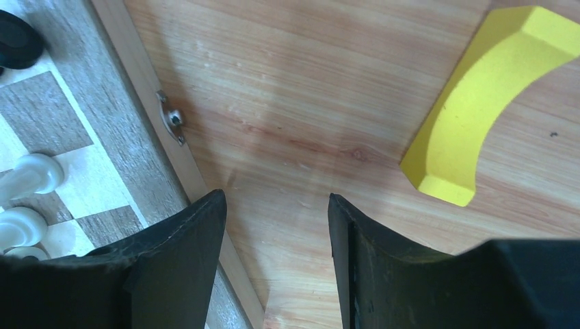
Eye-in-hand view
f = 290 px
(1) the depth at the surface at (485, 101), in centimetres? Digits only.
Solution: 12.3
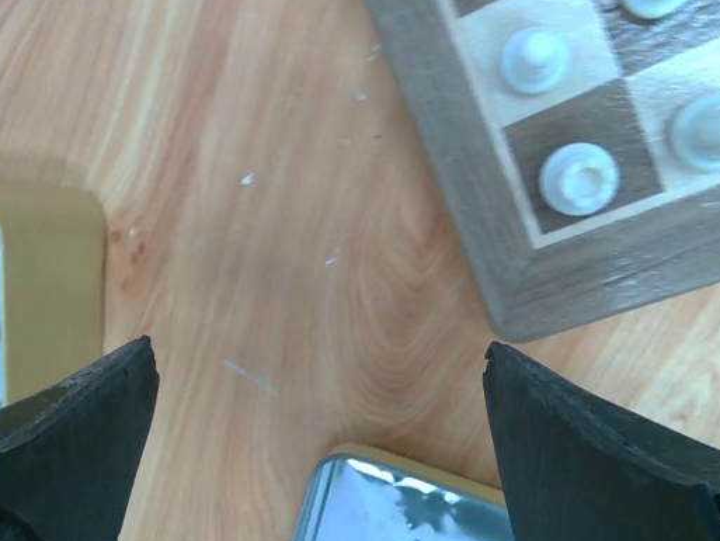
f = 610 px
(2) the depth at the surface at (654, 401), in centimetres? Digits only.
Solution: 18.7
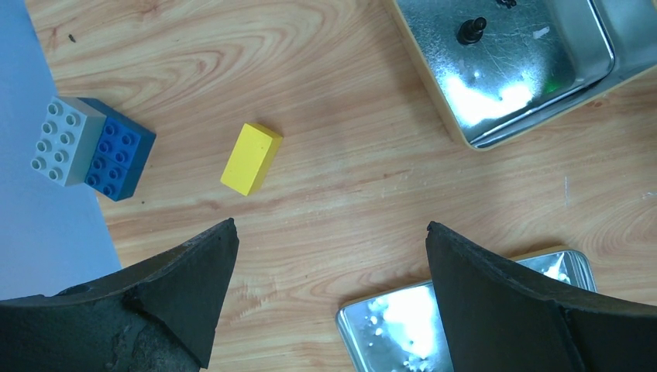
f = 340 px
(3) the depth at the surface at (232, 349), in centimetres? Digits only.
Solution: 31.5
